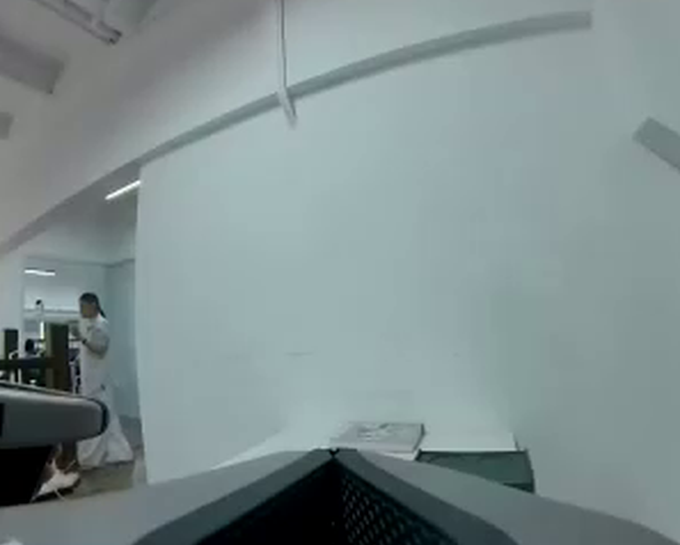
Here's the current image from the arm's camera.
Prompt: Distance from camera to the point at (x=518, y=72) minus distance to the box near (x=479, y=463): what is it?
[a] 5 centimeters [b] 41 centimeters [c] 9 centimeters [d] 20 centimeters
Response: [b] 41 centimeters

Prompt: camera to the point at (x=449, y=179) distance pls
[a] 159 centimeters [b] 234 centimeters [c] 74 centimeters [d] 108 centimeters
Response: [d] 108 centimeters

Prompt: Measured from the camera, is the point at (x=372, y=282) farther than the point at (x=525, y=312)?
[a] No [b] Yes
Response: [b] Yes

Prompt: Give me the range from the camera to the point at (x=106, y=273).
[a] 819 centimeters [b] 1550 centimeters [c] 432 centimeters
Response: [c] 432 centimeters

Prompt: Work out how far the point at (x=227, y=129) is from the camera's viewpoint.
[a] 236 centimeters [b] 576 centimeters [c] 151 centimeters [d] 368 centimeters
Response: [c] 151 centimeters

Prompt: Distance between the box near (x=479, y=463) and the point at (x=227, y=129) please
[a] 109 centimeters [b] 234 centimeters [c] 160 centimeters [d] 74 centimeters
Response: [c] 160 centimeters

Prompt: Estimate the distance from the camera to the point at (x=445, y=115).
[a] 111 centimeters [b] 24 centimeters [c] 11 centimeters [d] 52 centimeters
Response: [a] 111 centimeters

